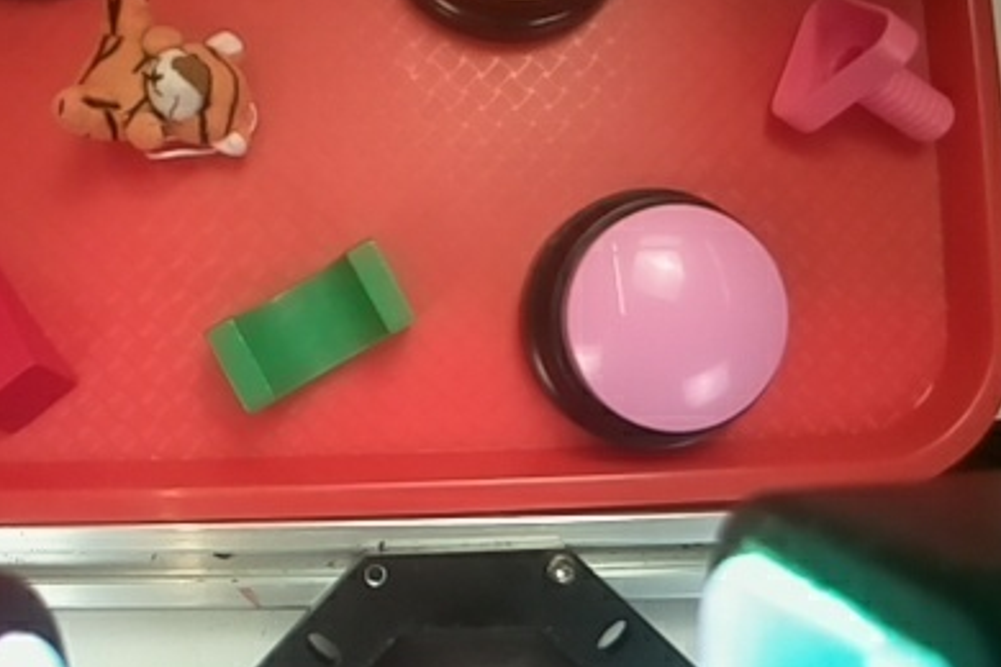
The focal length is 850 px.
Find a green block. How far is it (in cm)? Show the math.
Location: (309, 324)
Endpoints: (224, 377), (396, 280)
Size in pixels = sqrt((396 - 224)^2 + (377 - 280)^2) = 197 px
Physical size: about 6.2 cm
Distance = focal length * physical size / size in pixels = 850 * 6.2 / 197 = 26.8 cm
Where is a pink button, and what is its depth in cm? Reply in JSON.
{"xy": [668, 314], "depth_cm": 26.6}
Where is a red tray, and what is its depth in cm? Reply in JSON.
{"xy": [388, 442], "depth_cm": 29.3}
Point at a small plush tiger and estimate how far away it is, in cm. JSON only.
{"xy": [160, 85], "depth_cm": 25.9}
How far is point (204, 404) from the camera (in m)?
0.29
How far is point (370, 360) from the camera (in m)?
0.29
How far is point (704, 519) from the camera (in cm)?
29.0
